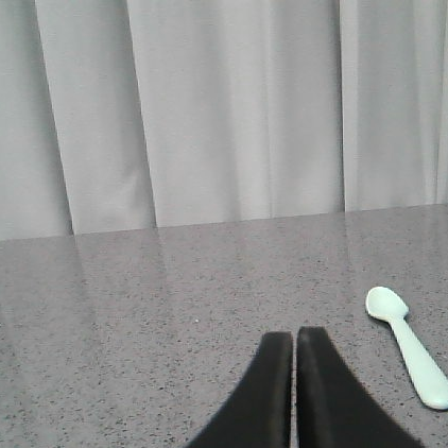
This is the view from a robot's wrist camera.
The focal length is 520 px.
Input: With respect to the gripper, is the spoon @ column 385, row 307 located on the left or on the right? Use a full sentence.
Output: The side of the gripper that the spoon @ column 385, row 307 is on is the right.
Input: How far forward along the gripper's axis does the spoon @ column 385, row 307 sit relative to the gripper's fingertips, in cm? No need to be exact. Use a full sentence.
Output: The axial distance from the jaws to the spoon @ column 385, row 307 is 27 cm.
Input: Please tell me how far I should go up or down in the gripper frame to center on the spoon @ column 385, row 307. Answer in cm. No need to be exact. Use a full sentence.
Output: For the arm to point straight at the spoon @ column 385, row 307, its up/down shift in the gripper's own frame is 14 cm down.
